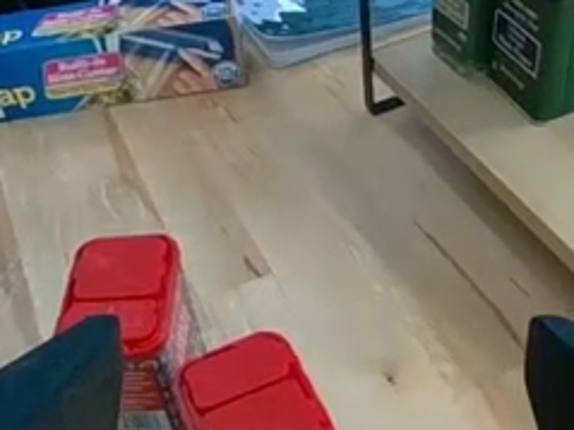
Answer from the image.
Compare the depth of the spot at pixel (296, 22) and the spot at pixel (272, 426). Which is farther?
[A] the spot at pixel (272, 426)
[B] the spot at pixel (296, 22)
=> B
Compare the depth of the spot at pixel (198, 263) and the spot at pixel (289, 416). Which is farther?
[A] the spot at pixel (289, 416)
[B] the spot at pixel (198, 263)
=> B
Compare the depth of the spot at pixel (32, 147) and the spot at pixel (445, 15). Which is farther?
[A] the spot at pixel (445, 15)
[B] the spot at pixel (32, 147)
=> B
At what distance from the camera does the spot at pixel (397, 104) appear?
[A] 0.53 m
[B] 0.31 m
=> A
How far is the spot at pixel (198, 263) away from the spot at pixel (445, 15)?
[A] 0.36 m
[B] 0.63 m
[C] 1.10 m
[D] 0.21 m
=> D
What's the distance between the spot at pixel (32, 147) and the spot at pixel (397, 104)?
[A] 0.26 m
[B] 0.16 m
=> A
how far is it the spot at pixel (272, 426) to the spot at pixel (296, 22)
[A] 0.27 m
[B] 0.40 m
[C] 0.19 m
[D] 0.57 m
=> B
